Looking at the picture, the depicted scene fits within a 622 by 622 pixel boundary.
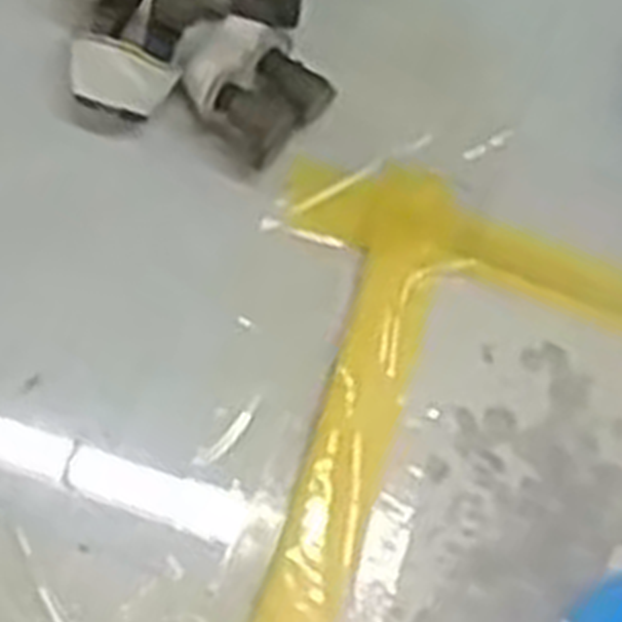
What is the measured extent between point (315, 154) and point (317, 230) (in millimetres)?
16

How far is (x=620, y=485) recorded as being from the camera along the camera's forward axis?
1.044 feet

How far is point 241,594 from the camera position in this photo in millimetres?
304

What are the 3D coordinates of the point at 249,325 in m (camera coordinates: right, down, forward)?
(-0.012, 0.003, 0.320)

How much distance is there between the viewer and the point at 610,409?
322 millimetres

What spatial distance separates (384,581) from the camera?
1.006 ft

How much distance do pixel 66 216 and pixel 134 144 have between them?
21 millimetres

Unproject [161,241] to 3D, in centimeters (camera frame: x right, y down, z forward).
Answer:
(-3.1, -1.4, 32.3)

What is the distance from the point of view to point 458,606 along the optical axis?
307 millimetres

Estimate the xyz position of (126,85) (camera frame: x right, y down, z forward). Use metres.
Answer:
(-0.037, -0.045, 0.315)

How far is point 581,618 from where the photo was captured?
12.05 inches

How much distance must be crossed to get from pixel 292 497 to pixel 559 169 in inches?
3.54

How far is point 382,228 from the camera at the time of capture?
32.5 cm

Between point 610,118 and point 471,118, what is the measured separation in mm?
30

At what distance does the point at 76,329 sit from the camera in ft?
1.032

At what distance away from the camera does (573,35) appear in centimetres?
34.7

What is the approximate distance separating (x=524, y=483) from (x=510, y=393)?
0.059 feet

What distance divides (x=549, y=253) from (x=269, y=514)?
0.079m

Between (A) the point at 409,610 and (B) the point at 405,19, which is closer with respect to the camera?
(A) the point at 409,610
